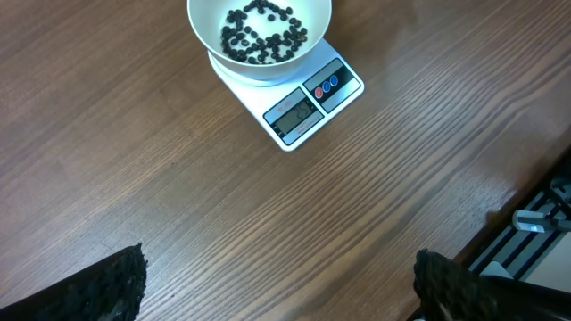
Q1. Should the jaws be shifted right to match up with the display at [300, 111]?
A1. Yep

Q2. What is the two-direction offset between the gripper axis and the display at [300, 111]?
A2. Right by 0.018 m / down by 0.041 m

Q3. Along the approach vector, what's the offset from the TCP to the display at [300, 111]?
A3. 0.314 m

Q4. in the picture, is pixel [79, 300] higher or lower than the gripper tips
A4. Lower

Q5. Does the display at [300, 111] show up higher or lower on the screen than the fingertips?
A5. Higher

